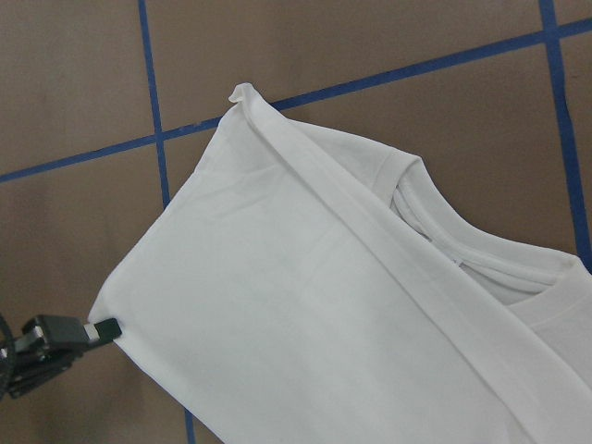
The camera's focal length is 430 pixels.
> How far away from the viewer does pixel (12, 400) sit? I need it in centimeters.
Roughly 57.1 cm.
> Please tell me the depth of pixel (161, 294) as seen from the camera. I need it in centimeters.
Around 45.8 cm.
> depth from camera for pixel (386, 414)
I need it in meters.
I'd estimate 0.381 m.
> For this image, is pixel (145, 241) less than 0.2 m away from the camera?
no
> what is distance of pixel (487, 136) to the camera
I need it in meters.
Somewhere near 0.358 m.
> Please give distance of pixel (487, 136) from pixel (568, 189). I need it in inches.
The distance is about 2.9 in.
